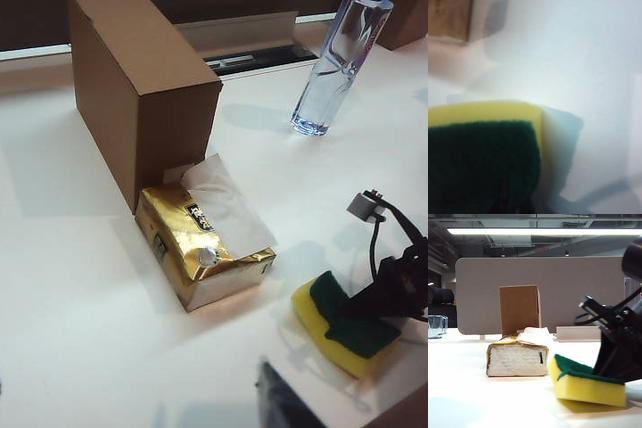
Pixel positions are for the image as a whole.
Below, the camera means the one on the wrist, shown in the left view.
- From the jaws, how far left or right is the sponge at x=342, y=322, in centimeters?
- For the sponge at x=342, y=322: 18.9 centimeters to the right.
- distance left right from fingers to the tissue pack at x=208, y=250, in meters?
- Best guess: 0.048 meters to the right.
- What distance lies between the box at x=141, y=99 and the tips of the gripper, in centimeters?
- Close to 31.7 centimeters.
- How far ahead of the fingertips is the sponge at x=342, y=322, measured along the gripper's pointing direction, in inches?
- About 9.9 inches, forward only.
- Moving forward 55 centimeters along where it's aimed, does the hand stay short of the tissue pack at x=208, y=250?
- No.
